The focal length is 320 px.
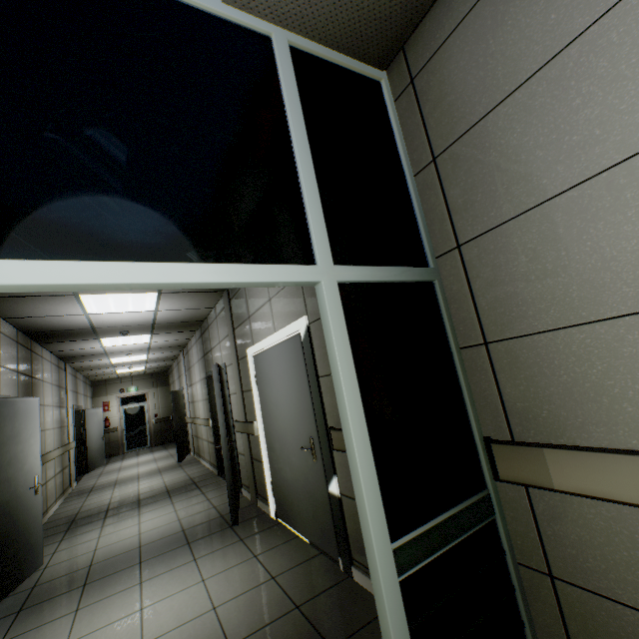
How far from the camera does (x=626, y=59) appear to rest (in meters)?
1.02

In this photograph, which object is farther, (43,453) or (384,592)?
(43,453)

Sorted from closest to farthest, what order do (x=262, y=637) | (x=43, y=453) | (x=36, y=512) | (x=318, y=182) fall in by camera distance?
(x=318, y=182) → (x=262, y=637) → (x=36, y=512) → (x=43, y=453)

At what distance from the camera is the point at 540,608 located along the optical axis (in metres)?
1.36

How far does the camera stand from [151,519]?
486cm

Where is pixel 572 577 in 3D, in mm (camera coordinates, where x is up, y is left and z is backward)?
(-1010, -990, -1250)

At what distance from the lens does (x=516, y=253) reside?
134cm

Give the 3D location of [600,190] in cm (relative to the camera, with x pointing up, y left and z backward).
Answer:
(44, -96, -109)

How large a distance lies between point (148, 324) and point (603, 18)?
23.2 feet

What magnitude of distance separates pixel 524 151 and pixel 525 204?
0.21m

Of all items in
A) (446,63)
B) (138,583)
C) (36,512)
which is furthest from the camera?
(36,512)

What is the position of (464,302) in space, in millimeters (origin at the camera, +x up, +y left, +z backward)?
(86, -712, -1566)

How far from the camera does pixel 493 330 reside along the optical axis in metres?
1.45

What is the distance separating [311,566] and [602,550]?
7.98 feet

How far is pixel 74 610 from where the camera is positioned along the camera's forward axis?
2.87 meters

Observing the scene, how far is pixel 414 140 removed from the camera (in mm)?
1758

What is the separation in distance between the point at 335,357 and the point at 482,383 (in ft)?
2.53

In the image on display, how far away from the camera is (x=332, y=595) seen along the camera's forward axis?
95.1 inches

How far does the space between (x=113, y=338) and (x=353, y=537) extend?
265 inches

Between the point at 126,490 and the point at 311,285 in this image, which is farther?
the point at 126,490

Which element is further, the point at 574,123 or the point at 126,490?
the point at 126,490

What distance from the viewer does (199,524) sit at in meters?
4.30

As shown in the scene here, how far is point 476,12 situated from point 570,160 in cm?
85
